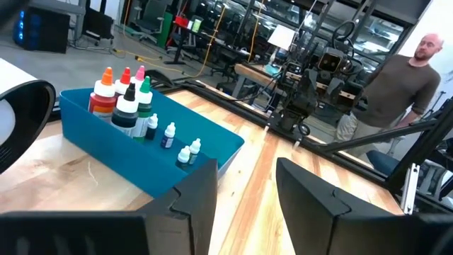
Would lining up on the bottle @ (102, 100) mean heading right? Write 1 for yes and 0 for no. 0
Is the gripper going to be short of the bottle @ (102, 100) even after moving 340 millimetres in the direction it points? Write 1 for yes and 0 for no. 0
